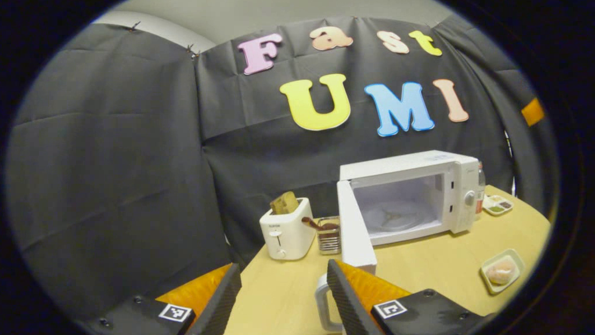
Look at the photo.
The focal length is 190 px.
[request] how far is it the spot at (140,193) to the spot at (364,59)
(in m) Reply in plain English.
[reply] A string stretched from the spot at (140,193) to the spot at (364,59) would measure 1.401 m.
[request] Which is farther away in this picture, the spot at (272,50) or the spot at (140,193)? Reply in plain English.
[reply] As for the spot at (272,50) and the spot at (140,193), the farther away is the spot at (272,50).
[request] Is it the spot at (143,141) or the spot at (139,228) that's closer to the camera? Reply in plain English.
[reply] Between the spot at (143,141) and the spot at (139,228), the one closer to the camera is the spot at (139,228).
[request] Checking: how far is the spot at (272,50) from the spot at (139,228) in m? Reply in plain English.
[reply] The straight-line distance between the spot at (272,50) and the spot at (139,228) is 1.330 m.
[request] What's the z-distance of the spot at (327,163) from the camera in m? Reply in plain English.
[reply] Looking through the camera, the spot at (327,163) is about 0.931 m away.
[request] Which is nearer to the camera, would you say: the spot at (364,59) or the spot at (271,259)? Reply in plain English.
[reply] Of the two, the spot at (364,59) and the spot at (271,259), the one nearest the camera is the spot at (271,259).
